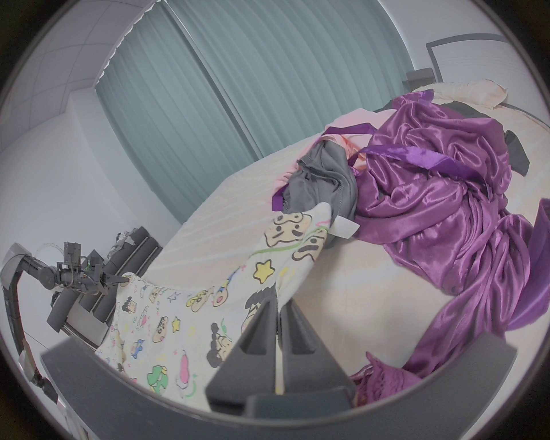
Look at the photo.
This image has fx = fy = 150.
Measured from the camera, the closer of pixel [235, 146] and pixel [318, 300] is pixel [318, 300].
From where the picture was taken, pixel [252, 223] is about 30.9 cm away.
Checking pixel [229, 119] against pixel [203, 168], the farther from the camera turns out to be pixel [203, 168].
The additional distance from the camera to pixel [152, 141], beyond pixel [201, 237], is 93.6 cm.
